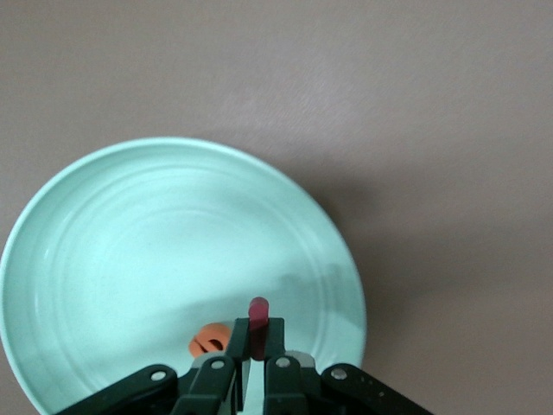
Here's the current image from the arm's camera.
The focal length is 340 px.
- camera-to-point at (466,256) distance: 187 millimetres
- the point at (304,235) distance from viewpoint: 178 millimetres
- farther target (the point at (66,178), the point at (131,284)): the point at (131,284)
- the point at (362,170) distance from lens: 182 millimetres
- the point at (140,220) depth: 188 millimetres
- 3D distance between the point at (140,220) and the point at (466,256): 184 millimetres
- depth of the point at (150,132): 185 millimetres
